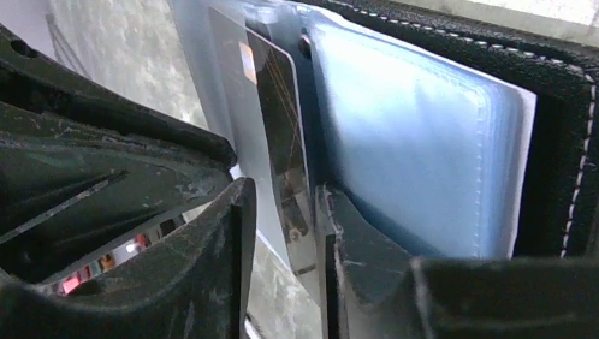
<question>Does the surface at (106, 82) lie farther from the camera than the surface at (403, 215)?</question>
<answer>yes</answer>
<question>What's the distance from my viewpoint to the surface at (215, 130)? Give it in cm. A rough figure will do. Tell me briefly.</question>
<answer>Close to 20 cm.</answer>
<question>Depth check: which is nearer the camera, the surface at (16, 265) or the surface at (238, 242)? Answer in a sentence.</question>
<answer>Pretty sure it's the surface at (238, 242).</answer>
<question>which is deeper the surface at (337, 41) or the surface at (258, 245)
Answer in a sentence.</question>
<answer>That would be the surface at (258, 245).</answer>
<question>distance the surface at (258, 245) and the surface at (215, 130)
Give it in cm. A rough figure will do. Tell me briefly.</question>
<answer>Close to 6 cm.</answer>
